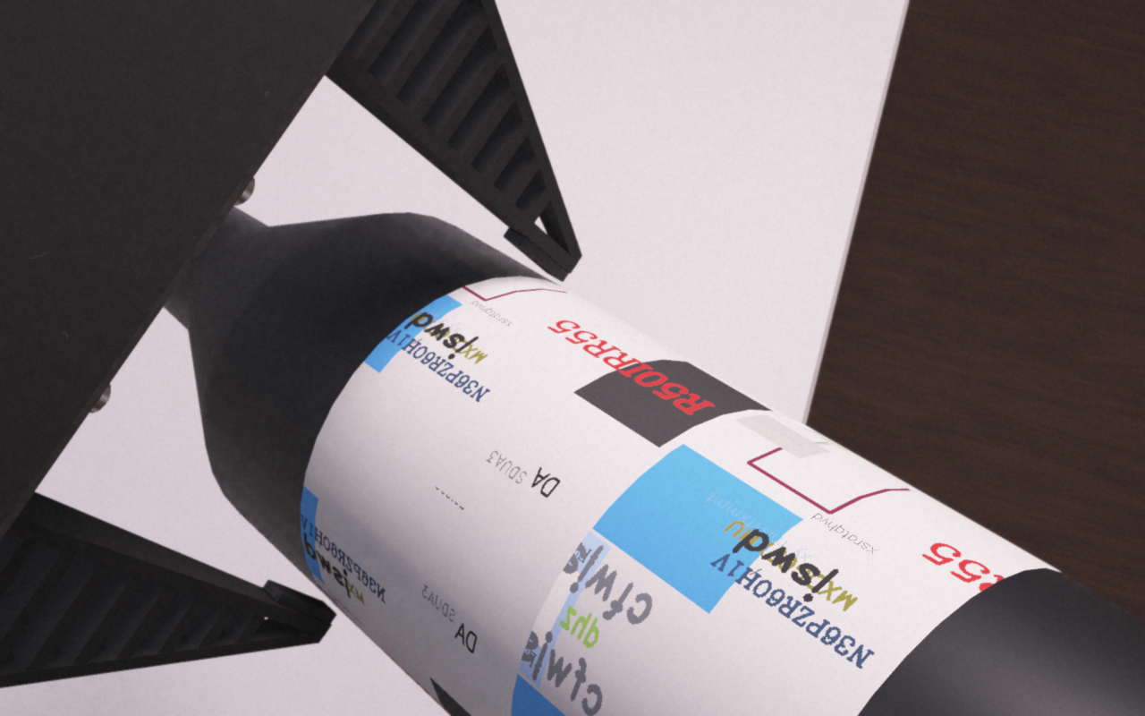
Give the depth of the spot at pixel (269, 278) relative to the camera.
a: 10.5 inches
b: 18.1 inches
a: 10.5 inches
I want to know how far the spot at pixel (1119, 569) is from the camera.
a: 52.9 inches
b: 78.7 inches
a: 52.9 inches
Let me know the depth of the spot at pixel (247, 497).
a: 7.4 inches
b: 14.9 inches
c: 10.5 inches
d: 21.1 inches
c: 10.5 inches
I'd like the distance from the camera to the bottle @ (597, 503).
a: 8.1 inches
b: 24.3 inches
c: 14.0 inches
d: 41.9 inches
a: 8.1 inches
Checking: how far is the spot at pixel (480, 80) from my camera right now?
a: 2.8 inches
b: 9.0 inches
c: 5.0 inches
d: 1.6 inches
b: 9.0 inches
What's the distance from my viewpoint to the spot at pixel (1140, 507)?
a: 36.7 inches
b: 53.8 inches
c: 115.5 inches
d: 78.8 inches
b: 53.8 inches
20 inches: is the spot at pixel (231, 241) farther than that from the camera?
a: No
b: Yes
a: No
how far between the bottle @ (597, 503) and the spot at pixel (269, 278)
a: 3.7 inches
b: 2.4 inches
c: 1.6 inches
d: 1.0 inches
a: 3.7 inches
